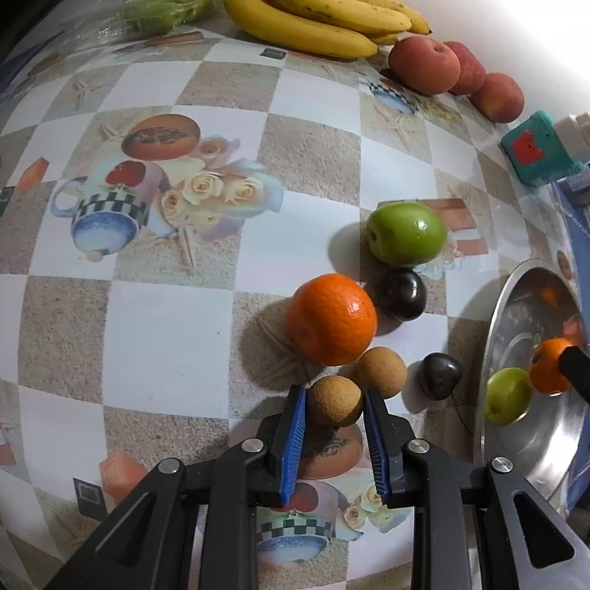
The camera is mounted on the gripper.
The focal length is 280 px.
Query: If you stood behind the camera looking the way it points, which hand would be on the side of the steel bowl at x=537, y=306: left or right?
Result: Right
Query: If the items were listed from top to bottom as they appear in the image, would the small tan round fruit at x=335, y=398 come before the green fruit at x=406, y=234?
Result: No
